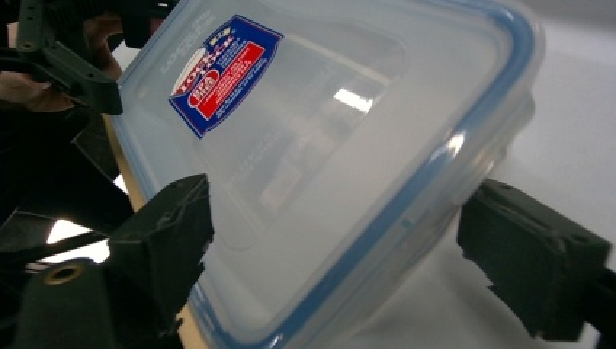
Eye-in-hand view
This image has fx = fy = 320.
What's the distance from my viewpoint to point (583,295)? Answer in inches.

2.4 inches

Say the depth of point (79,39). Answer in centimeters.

21.0 centimeters

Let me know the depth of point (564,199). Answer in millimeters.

118 millimeters

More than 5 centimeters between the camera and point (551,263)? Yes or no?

yes

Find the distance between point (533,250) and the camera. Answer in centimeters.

6.6 centimeters

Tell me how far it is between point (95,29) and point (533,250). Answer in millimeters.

271 millimeters

